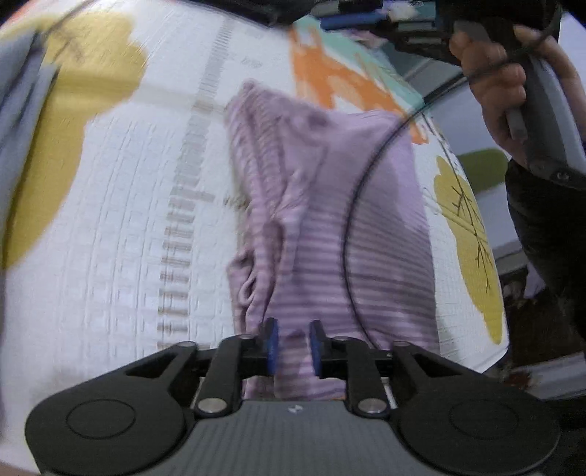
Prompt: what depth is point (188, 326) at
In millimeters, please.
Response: Roughly 155mm from the viewpoint.

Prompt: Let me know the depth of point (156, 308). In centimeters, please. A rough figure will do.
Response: Looks like 15cm.

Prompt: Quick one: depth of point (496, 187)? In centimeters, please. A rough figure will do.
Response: Estimated at 131cm.

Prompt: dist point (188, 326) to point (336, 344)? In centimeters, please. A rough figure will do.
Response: Just about 10cm.

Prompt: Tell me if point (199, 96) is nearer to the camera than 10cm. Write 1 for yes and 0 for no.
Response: 0

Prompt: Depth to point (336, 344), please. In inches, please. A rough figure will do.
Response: It's about 4in away.

